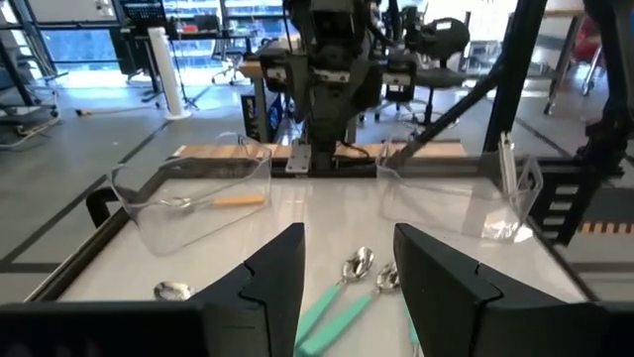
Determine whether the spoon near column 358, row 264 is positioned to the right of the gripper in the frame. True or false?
true
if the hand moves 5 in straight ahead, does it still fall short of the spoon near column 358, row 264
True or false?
true
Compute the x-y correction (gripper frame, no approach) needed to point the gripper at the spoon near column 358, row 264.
1.7 in to the right and 8.4 in down
